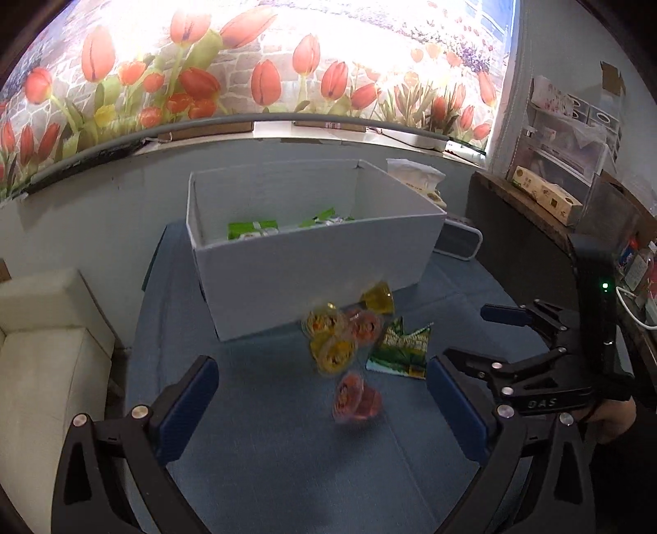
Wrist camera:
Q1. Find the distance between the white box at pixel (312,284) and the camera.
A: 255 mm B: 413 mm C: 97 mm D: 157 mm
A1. A: 255 mm

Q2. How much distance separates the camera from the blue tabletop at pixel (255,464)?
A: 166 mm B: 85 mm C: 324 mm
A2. A: 166 mm

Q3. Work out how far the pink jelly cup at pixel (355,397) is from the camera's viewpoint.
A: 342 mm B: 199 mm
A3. B: 199 mm

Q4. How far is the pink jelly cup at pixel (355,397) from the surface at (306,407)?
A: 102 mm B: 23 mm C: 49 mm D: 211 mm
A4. C: 49 mm

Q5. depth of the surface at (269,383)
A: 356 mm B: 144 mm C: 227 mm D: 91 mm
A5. C: 227 mm

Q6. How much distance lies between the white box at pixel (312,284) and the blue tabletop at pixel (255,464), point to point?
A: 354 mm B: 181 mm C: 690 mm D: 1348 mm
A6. B: 181 mm

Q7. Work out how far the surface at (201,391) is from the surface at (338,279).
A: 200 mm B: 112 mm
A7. A: 200 mm

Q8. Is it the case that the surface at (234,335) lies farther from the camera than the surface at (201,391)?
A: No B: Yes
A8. B: Yes

